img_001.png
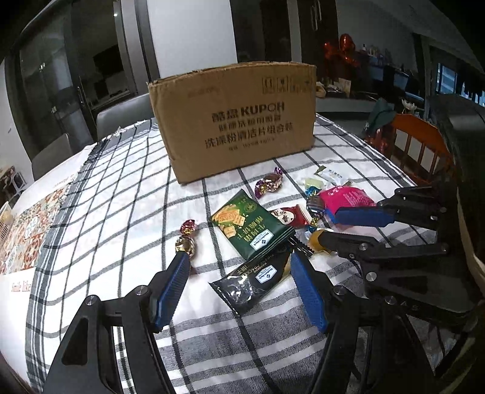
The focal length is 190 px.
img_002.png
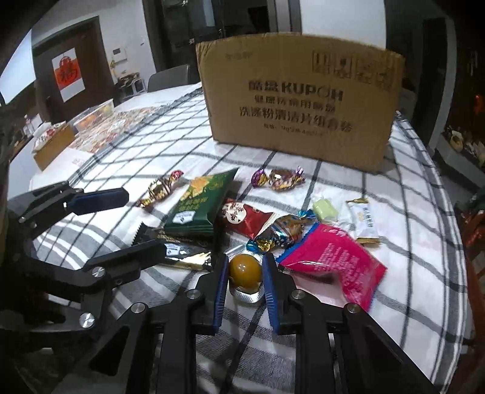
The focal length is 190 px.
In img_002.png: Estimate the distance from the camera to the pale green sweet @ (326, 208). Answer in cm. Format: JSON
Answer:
{"value_cm": 15.6}
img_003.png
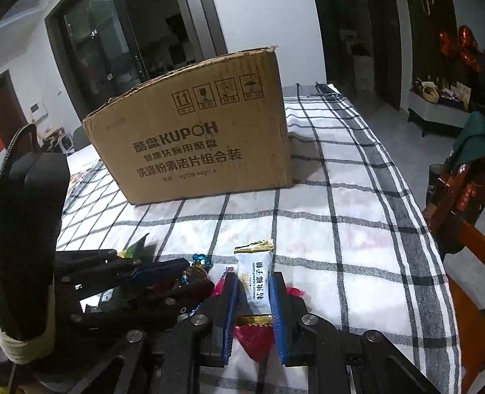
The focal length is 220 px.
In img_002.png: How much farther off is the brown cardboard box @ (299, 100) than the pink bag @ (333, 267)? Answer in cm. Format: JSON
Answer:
{"value_cm": 6.7}
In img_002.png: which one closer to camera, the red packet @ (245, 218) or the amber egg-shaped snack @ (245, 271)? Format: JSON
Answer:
{"value": "amber egg-shaped snack"}
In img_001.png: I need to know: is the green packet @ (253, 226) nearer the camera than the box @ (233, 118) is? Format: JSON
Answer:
{"value": true}
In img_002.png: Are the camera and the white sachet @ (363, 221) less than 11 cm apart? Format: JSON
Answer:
{"value": false}
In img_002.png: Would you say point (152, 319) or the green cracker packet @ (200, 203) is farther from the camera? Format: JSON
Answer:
{"value": "green cracker packet @ (200, 203)"}
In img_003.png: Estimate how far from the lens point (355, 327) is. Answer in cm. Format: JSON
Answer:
{"value_cm": 11.7}
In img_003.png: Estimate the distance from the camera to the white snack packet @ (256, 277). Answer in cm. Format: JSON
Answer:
{"value_cm": 12.0}
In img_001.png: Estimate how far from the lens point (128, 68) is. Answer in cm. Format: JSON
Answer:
{"value_cm": 103.9}
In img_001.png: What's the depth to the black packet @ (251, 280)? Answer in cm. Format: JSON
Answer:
{"value_cm": 15.2}
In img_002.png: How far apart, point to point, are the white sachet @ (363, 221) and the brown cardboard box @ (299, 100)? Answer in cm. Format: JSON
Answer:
{"value_cm": 13.7}
